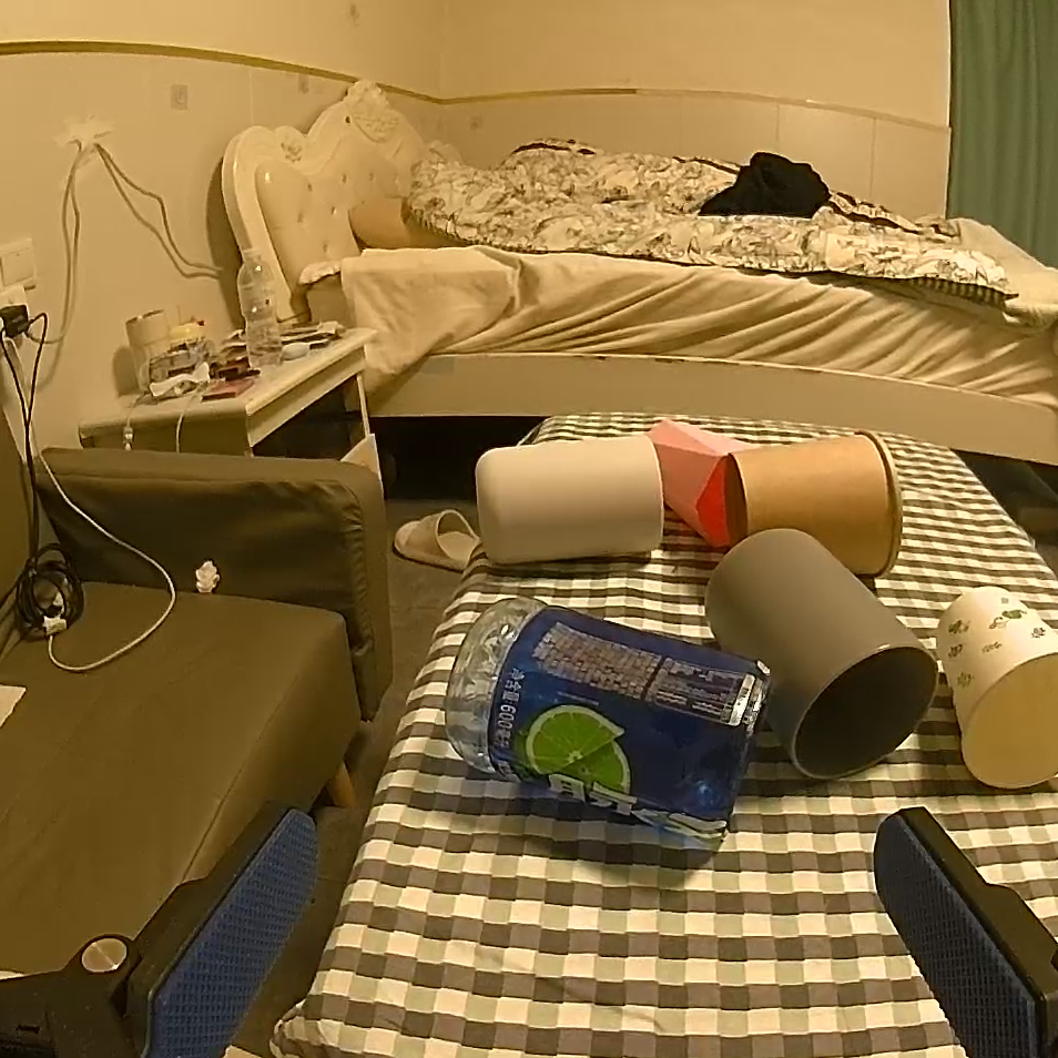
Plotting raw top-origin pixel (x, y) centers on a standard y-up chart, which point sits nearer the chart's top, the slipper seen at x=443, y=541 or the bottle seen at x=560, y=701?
the bottle
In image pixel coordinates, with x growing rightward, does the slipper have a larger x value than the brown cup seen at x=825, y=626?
no
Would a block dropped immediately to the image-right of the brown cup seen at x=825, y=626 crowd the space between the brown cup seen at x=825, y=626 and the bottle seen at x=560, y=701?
no
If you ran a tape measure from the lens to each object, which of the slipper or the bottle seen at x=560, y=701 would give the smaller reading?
the bottle
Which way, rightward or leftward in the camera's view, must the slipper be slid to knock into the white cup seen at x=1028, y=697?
rightward
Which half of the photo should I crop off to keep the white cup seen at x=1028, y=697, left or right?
left
